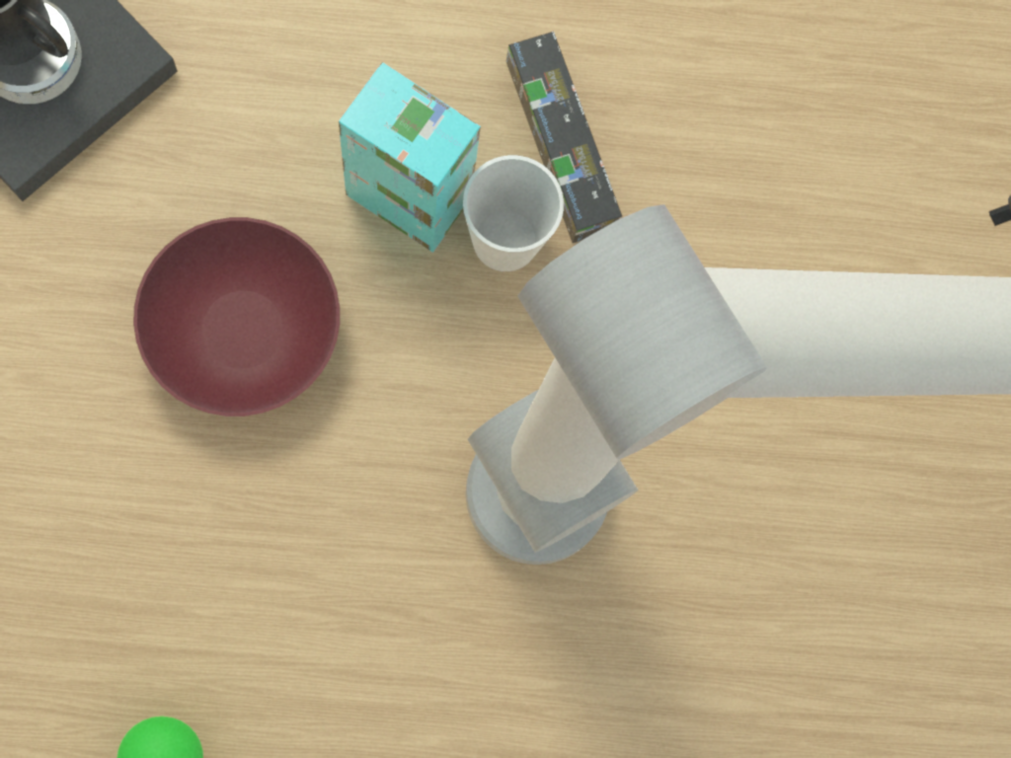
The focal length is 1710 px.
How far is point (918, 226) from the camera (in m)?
1.499
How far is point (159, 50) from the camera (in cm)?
145.7
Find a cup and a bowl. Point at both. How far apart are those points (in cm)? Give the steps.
Cup: pixel (511, 210), depth ≈ 147.4 cm
Bowl: pixel (236, 317), depth ≈ 144.2 cm
Difference across the image ≈ 25.0 cm
Depth difference = 147.4 - 144.2 = 3.2 cm
Straight-line distance = √(difference across the image² + depth difference²) = √(25.0² + 3.2²) = 25.2 cm
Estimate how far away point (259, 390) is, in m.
1.421
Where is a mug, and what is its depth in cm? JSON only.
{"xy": [28, 32], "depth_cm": 137.0}
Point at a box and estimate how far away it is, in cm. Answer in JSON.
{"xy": [407, 156], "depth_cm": 129.3}
